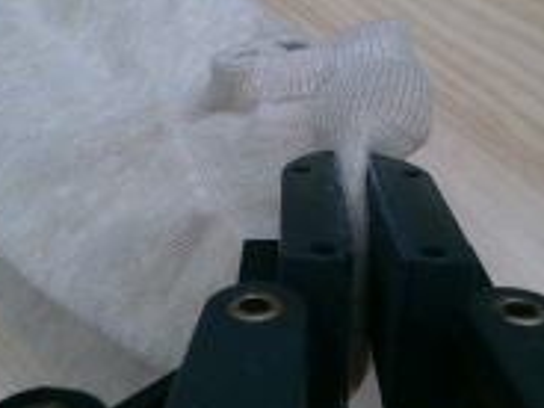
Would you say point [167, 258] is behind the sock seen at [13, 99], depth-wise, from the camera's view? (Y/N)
N.

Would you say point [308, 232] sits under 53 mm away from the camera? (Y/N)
N.

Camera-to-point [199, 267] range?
~100 mm.

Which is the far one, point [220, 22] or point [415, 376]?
Point [220, 22].

